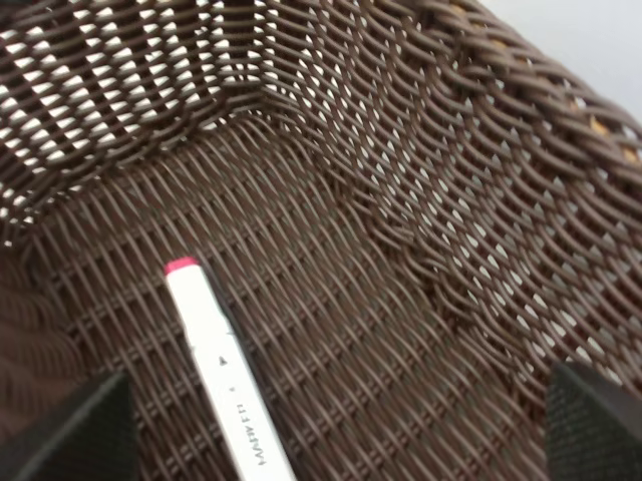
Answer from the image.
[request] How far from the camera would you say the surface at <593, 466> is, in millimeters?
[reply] I'd estimate 87 millimeters.
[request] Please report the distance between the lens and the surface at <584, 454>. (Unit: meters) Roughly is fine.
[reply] 0.09 meters.
